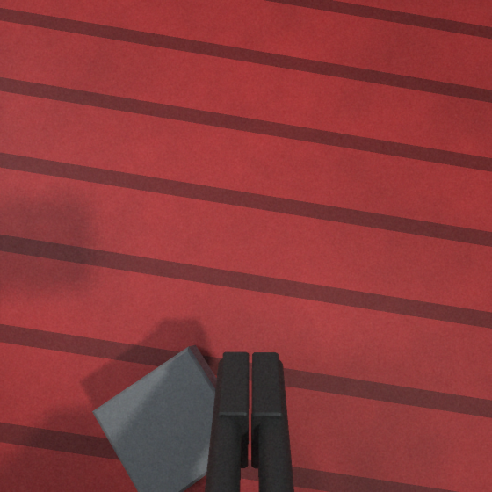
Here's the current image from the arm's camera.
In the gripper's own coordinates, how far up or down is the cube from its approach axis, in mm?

Target offset 26 mm down.

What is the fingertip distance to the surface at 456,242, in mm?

Looks like 137 mm.

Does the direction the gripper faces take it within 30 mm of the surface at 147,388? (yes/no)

No.

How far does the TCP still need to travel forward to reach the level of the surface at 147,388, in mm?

11 mm along the approach axis.

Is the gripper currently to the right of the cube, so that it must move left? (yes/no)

Yes.

